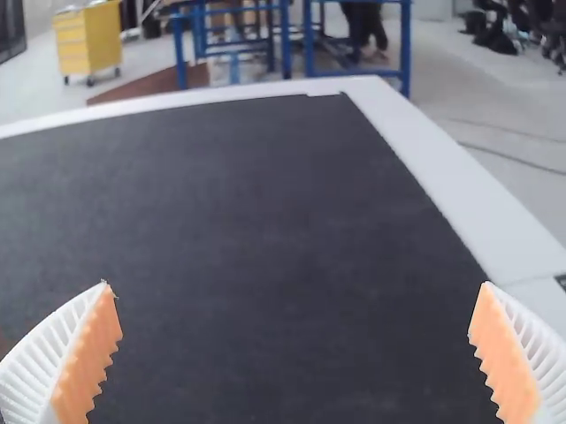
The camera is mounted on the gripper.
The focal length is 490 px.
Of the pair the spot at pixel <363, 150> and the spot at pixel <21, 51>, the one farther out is the spot at pixel <21, 51>.
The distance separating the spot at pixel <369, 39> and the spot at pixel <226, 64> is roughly 144.8 centimetres.
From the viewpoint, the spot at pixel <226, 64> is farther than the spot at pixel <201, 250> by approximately 403.1 centimetres.
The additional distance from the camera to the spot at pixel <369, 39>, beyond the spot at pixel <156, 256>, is 408.2 centimetres.
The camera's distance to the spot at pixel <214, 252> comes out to 47.9 centimetres.
